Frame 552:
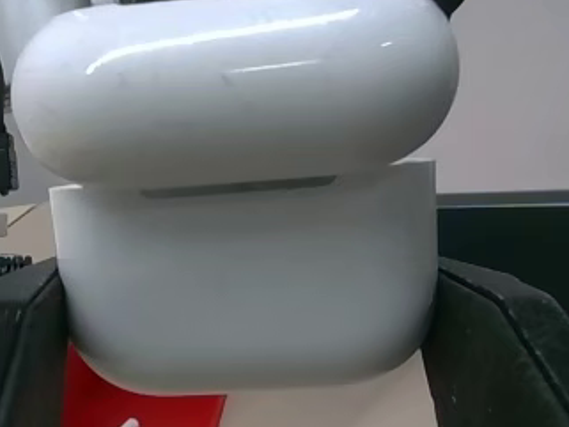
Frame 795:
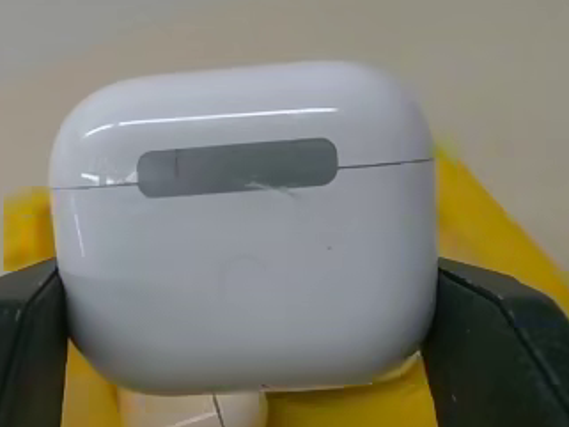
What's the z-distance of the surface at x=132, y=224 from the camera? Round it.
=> roughly 8 cm
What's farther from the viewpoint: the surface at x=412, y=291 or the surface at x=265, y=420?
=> the surface at x=265, y=420
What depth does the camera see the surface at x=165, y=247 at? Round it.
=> roughly 8 cm
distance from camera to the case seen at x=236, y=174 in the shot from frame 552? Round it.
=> roughly 8 cm
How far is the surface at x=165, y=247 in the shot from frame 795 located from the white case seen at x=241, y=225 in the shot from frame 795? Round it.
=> roughly 1 cm
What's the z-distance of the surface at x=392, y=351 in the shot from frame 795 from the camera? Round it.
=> roughly 9 cm
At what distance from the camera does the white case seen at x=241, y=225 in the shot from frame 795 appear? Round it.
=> roughly 9 cm
